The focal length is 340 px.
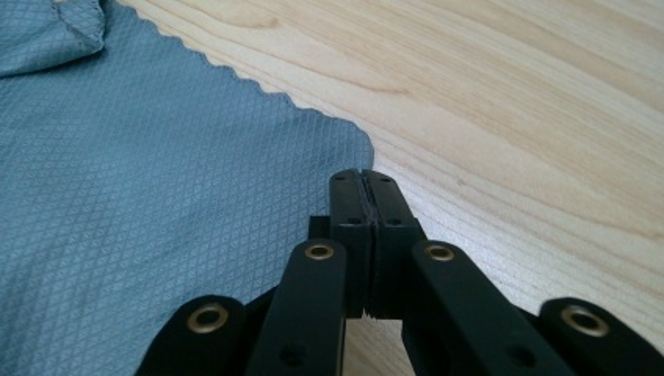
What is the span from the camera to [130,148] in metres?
0.123

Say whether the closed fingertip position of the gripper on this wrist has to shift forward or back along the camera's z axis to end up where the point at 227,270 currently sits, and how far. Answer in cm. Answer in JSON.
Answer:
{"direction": "back", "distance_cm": 2.2}

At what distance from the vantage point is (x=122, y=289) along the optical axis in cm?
8.8

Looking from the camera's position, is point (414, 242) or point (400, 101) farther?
point (400, 101)

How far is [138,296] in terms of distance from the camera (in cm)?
8.7

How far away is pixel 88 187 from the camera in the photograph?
10.2 cm

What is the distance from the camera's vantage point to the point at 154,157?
12.2 centimetres

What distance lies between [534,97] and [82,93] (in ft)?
0.597

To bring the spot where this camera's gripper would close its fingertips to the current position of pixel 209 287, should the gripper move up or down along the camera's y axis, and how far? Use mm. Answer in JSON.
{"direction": "down", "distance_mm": 20}

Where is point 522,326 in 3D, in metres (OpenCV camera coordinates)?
(0.029, 0.021, 0.051)

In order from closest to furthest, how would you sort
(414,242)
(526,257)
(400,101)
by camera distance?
(414,242)
(526,257)
(400,101)

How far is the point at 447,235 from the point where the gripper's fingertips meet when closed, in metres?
0.033

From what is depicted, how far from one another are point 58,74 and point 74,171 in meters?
0.048

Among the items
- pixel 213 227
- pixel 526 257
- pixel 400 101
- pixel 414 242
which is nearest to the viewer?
pixel 414 242

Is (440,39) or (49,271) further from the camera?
(440,39)

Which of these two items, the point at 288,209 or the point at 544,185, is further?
the point at 544,185

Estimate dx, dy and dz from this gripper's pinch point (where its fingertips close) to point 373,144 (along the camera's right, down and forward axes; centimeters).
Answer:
(0.7, -2.3, 1.7)

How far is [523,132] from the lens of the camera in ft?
0.443

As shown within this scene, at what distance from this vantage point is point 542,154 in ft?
0.433

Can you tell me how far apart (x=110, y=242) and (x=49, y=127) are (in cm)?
6.5

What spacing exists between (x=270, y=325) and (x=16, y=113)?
13.9 cm

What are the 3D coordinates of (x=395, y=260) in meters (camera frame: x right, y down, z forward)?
(0.014, 0.016, 0.074)

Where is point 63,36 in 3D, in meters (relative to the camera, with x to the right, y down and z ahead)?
(-0.105, -0.059, 0.132)

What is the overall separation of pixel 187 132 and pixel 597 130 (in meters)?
0.162

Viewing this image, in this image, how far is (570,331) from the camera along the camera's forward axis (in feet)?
0.175

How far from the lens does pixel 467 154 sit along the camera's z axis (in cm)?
13.0

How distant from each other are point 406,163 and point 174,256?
3.29 inches
